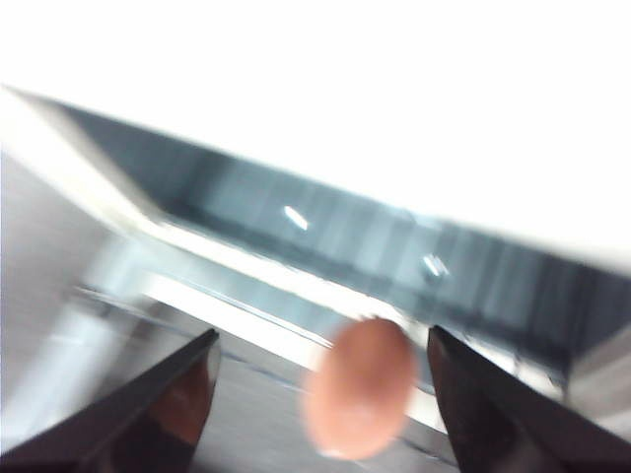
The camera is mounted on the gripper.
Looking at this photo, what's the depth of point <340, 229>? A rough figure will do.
Somewhere near 11 inches.
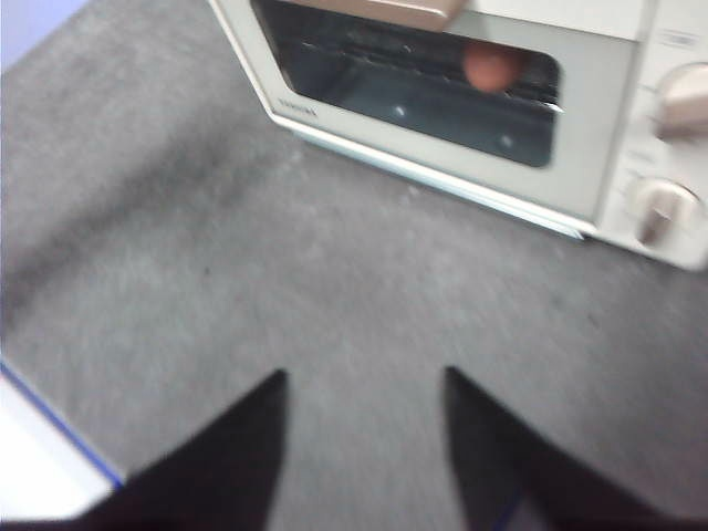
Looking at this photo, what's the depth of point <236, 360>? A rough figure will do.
Somewhere near 15 inches.
